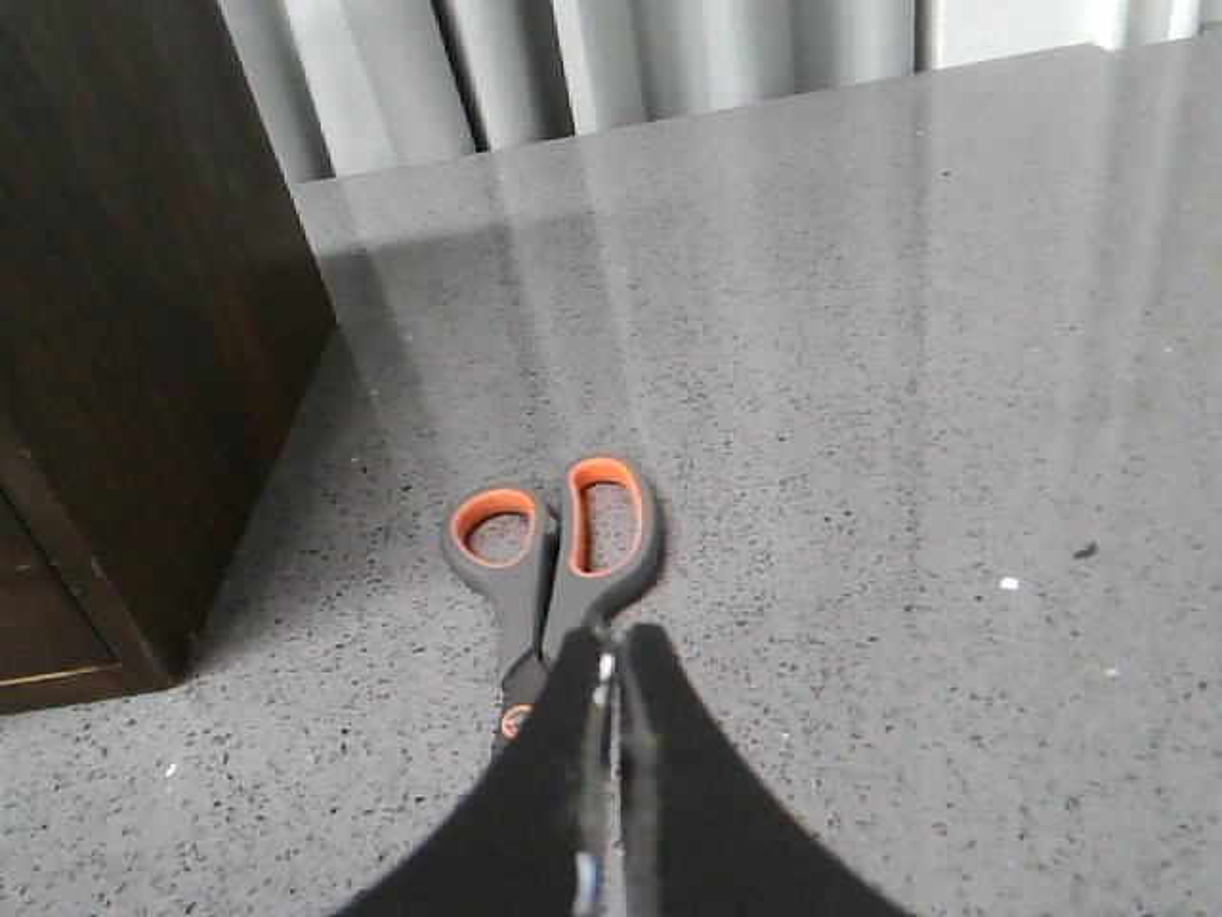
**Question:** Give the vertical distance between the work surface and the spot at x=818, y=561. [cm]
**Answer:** 0.0

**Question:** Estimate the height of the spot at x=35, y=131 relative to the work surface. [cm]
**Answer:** 15.9

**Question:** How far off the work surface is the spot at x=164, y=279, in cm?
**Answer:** 9.8

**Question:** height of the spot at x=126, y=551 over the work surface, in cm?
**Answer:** 4.9

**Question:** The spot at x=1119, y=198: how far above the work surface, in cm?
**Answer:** 0.0

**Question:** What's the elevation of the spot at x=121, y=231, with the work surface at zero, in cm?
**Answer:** 12.1

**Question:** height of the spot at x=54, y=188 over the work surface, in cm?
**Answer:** 14.3

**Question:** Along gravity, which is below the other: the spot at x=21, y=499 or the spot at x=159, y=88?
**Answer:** spot at x=21, y=499

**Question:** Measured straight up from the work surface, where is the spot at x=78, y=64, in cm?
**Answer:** 16.8

